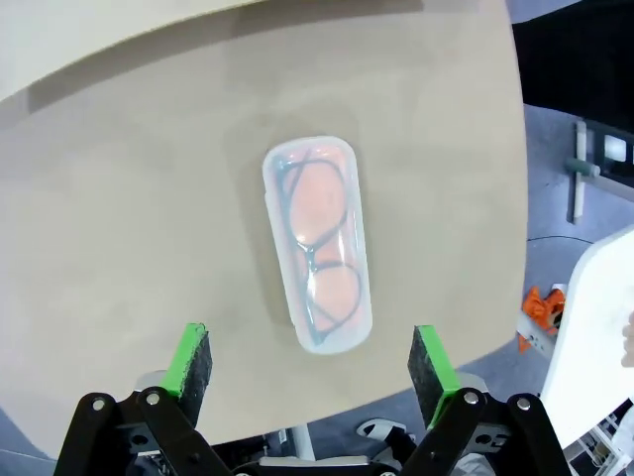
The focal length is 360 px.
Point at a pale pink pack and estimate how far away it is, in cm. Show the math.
Location: (315, 243)
Opposite edges: (276, 250), (364, 241)
Size in the image = √((364 − 276)² + (250 − 241)²) = 88 px
True size ≈ 6.8 cm
Distance from the camera = focal length × true size / size in the image = 360 × 6.8 / 88 = 27.8 cm
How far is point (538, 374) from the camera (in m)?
1.944
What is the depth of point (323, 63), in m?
0.220
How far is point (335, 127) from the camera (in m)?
0.239
